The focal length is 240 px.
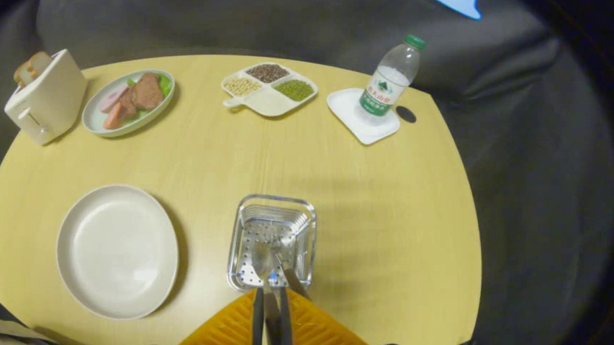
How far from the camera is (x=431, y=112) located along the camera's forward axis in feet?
1.715

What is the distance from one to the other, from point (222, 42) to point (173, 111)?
0.309 m

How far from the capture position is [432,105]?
54.7cm

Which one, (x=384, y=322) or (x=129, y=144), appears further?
(x=129, y=144)

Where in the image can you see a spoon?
(265, 269)

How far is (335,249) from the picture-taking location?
315 mm

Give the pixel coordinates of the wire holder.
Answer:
[273,241]

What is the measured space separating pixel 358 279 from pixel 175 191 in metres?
0.305

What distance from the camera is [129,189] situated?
0.259 meters

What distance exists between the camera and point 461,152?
665 millimetres

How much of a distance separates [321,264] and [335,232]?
0.056 metres

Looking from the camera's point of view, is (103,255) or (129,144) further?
(129,144)

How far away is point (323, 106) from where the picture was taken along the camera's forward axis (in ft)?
1.480

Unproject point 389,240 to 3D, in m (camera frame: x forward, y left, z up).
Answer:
(0.339, -0.131, -0.117)

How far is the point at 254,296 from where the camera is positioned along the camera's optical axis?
114 millimetres

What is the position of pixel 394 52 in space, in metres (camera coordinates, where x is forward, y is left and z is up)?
(0.296, -0.138, 0.212)

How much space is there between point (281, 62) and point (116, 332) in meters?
0.701

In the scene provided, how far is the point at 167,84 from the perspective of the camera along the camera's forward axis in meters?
0.390

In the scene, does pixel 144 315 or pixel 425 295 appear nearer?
pixel 144 315
